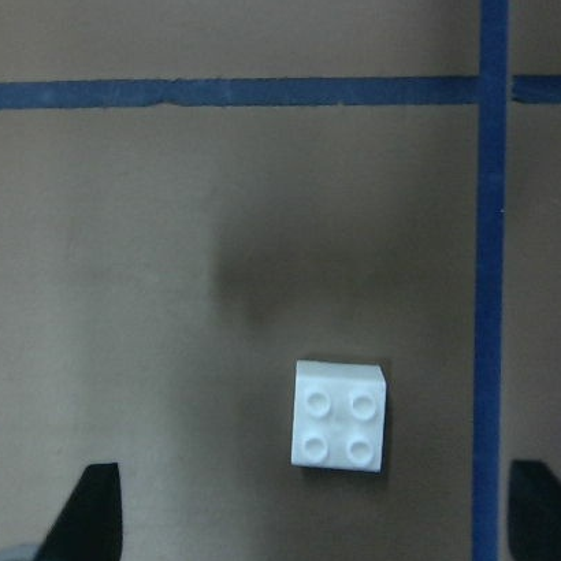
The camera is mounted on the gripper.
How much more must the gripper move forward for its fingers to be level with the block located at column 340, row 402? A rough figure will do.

Roughly 0.06 m ahead of the tips.

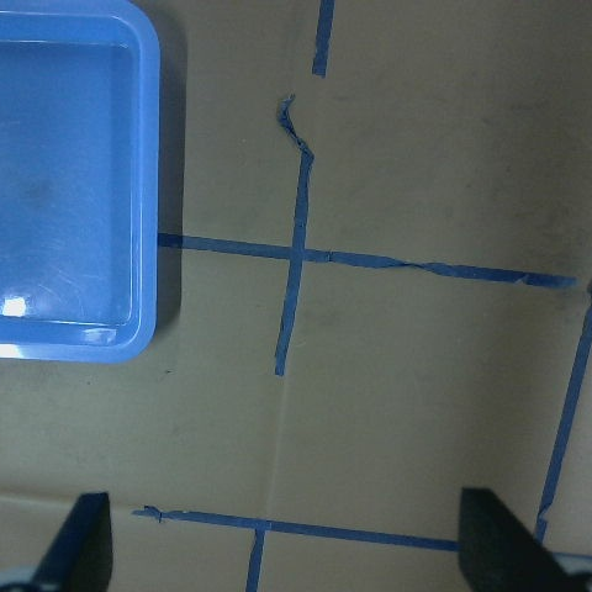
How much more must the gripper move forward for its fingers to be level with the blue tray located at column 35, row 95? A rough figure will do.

Roughly 0.30 m ahead of the tips.

